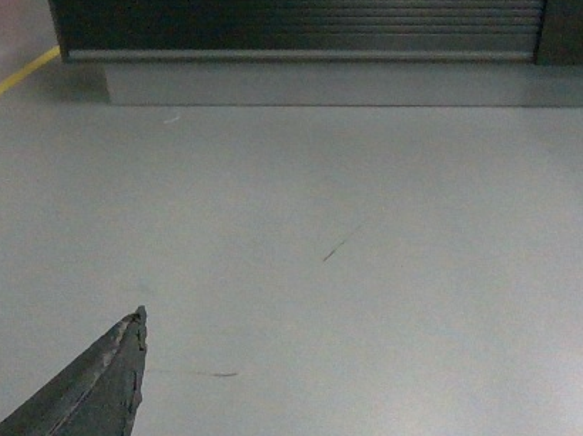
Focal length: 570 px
**the depth at the point at 268,20?
A: 1.56 meters
B: 3.16 meters**
A

**At what distance from the camera does the point at 481,48 appear?
A: 1.54 meters
B: 1.08 meters
C: 0.76 meters**
A

**With the point at 357,239 as zero, what's the depth of the point at 380,51?
A: 0.67 meters
B: 0.17 meters
C: 0.27 meters
D: 0.43 meters**
D

**Camera-to-point at 235,402 range?
A: 0.47 meters
B: 0.81 meters**
B

**Quick check: how far is the point at 357,239 from the point at 268,20?
A: 0.75 meters
B: 1.55 meters
C: 6.68 meters
D: 3.22 meters**
A

